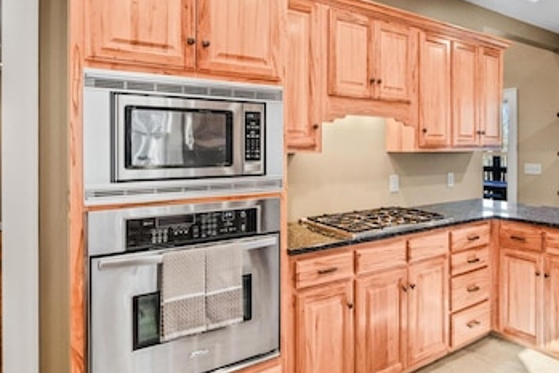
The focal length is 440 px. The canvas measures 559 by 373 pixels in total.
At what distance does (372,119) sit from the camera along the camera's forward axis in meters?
3.24

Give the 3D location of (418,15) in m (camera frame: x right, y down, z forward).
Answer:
(1.06, -1.30, 3.10)

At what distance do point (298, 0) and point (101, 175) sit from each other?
57.5 inches

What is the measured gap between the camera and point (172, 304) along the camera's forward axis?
6.48ft

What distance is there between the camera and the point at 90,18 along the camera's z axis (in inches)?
71.3

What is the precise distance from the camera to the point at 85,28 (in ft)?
5.94

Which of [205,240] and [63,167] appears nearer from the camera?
[205,240]

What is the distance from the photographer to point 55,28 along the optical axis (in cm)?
233

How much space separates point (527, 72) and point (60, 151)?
5.16m

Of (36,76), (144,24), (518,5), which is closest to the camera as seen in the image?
(144,24)

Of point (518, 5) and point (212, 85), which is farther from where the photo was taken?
point (518, 5)

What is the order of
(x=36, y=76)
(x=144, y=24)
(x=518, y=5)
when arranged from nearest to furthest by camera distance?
1. (x=144, y=24)
2. (x=36, y=76)
3. (x=518, y=5)

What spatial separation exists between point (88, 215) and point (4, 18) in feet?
3.62

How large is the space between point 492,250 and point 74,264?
8.56 feet

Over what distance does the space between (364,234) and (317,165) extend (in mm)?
748

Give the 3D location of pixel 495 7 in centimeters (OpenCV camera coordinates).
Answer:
(207, -173, 378)

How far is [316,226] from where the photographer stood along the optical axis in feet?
9.12

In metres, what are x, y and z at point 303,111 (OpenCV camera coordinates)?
(0.15, -0.45, 2.58)

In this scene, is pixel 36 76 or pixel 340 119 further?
pixel 340 119

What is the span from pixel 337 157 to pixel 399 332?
124 centimetres

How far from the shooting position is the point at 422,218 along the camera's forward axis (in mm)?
2921

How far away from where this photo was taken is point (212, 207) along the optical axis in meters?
2.02

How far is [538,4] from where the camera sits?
3.62 m
